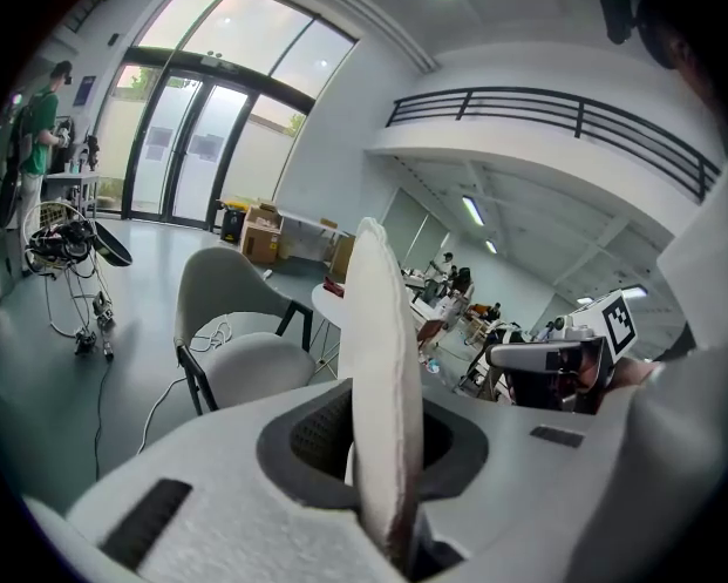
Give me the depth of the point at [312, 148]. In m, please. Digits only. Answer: 2.42
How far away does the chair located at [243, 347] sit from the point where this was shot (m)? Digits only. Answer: 0.60
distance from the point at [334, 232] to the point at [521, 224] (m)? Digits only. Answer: 3.71
